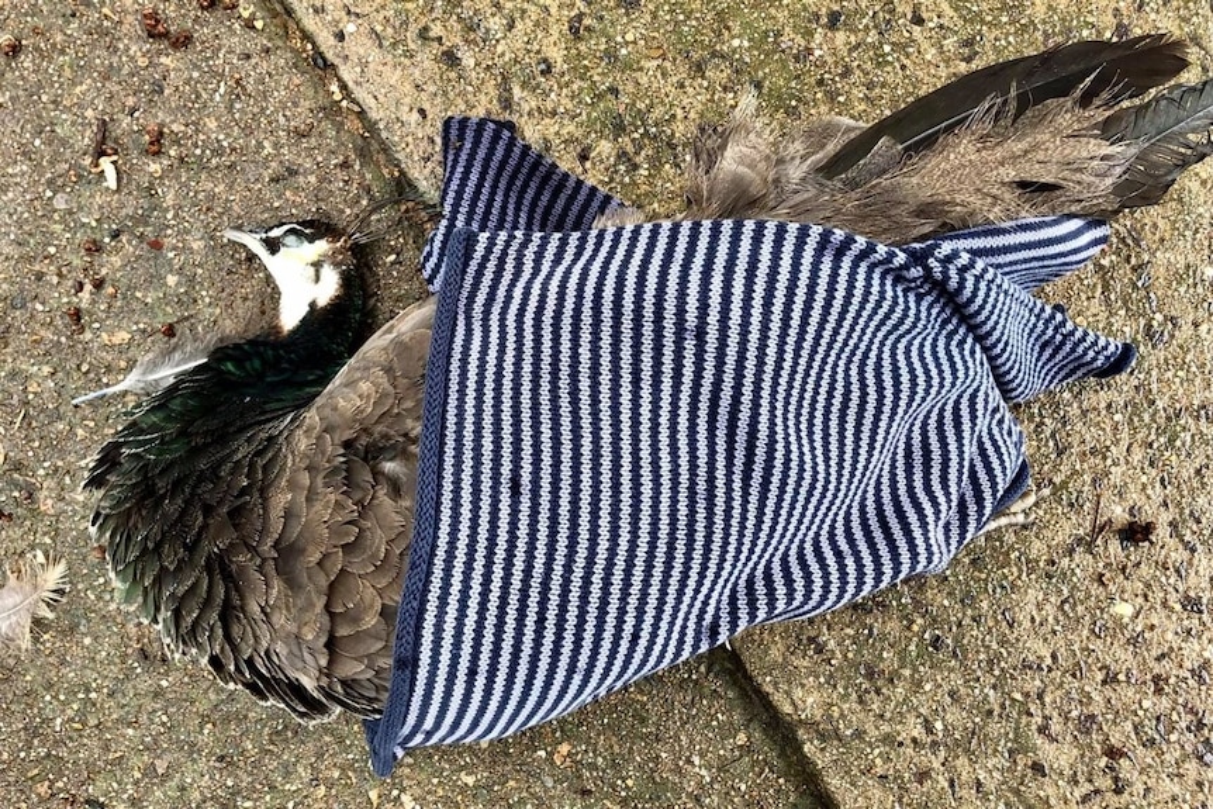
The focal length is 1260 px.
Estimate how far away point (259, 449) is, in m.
0.798
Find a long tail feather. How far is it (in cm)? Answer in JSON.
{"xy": [1023, 90], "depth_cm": 78.5}
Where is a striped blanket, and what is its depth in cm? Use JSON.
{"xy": [694, 429], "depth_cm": 71.1}
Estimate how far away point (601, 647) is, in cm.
73.1
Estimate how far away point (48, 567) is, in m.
0.966
